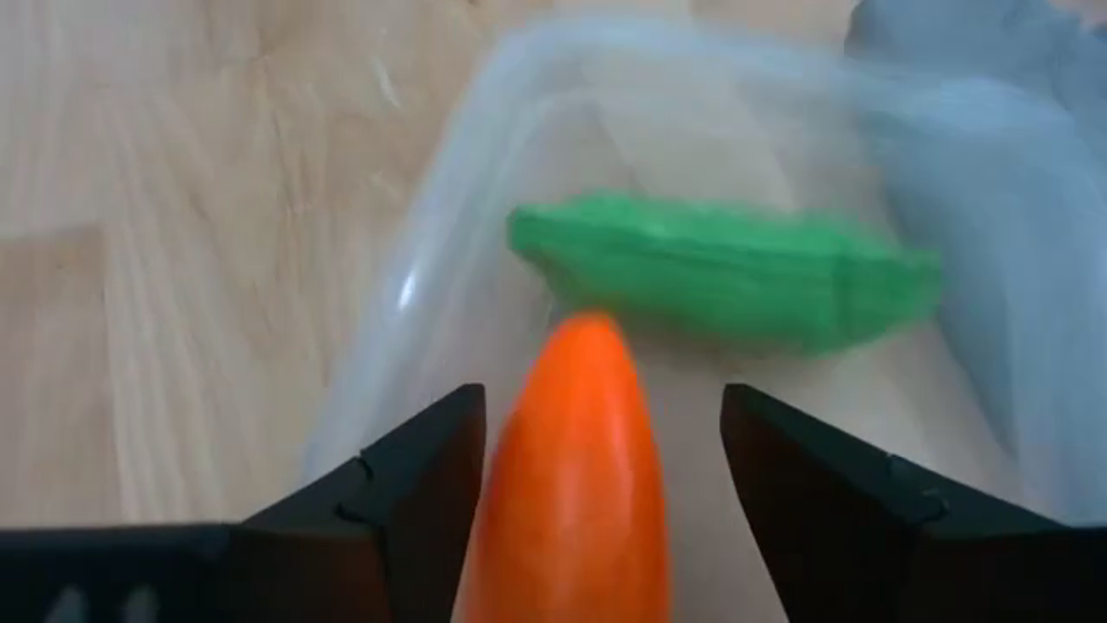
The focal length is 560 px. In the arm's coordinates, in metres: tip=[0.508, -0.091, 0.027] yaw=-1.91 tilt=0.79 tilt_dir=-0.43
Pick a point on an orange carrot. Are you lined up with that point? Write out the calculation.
Orange carrot: pixel (566, 545)
Spot straight below the gripper: (609, 414)
Offset right in the picture ≈ -0.009 m
Offset up in the picture ≈ -0.025 m
Picture right, in the arm's axes = (cos(yaw), sin(yaw)) = (cos(-1.91), sin(-1.91)) = (-0.333, -0.943)
Picture up, in the arm's axes = (-sin(yaw), cos(yaw)) = (0.943, -0.333)
Move = offset right × picture right + offset up × picture up = -0.009 × (-0.333, -0.943) + (-0.025) × (0.943, -0.333) = (-0.021, 0.017) m
New position = tip + move = (0.508, -0.091) + (-0.021, 0.017) = (0.487, -0.074) m
Length of the move = √((-0.021)² + 0.017²) = 0.027 m
Lined up (within 0.02 m)? 0.027 ≥ 0.02, so no
